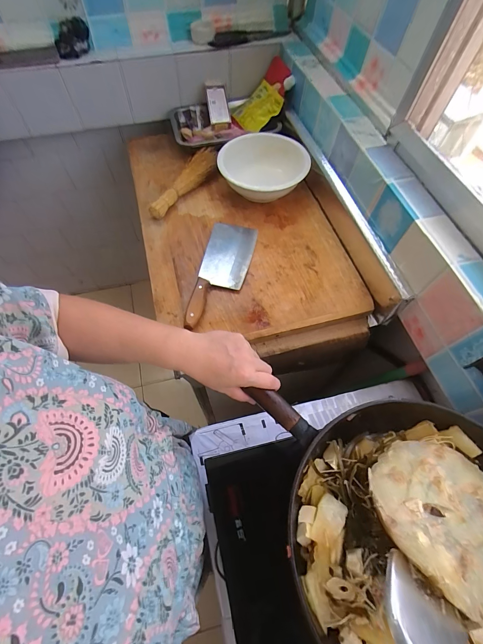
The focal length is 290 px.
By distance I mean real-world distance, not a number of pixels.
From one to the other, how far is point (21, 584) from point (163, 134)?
2.882 feet

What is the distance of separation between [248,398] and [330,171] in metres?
0.574

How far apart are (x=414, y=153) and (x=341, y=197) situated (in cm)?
16.2

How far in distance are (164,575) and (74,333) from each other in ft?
0.919

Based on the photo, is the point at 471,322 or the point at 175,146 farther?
the point at 175,146

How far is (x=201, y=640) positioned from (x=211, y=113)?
6.043 feet

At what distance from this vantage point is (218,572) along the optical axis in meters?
0.484

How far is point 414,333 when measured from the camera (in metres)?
0.562

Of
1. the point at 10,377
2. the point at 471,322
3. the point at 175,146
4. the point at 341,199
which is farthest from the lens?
the point at 175,146

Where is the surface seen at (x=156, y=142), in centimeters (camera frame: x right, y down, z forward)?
(-22.4, -46.9, 76.2)

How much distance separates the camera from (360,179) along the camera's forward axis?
0.612 metres

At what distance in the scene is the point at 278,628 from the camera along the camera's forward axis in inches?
20.05

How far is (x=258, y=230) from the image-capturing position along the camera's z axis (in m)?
0.690

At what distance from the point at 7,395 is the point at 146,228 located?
1.759 ft

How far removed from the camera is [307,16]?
3.055 feet

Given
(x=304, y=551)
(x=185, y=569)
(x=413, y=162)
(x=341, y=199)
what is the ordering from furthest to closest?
(x=341, y=199) → (x=413, y=162) → (x=304, y=551) → (x=185, y=569)

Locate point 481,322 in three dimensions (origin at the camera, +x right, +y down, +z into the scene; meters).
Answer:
(0.343, 0.001, 0.430)

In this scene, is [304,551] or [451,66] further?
[451,66]

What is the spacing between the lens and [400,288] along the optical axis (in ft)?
1.782

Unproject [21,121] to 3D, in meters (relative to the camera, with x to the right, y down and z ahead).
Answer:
(-0.579, -0.526, 0.751)

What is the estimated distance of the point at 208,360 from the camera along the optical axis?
0.371 m

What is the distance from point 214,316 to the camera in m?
0.585

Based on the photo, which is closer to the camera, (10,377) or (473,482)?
(10,377)
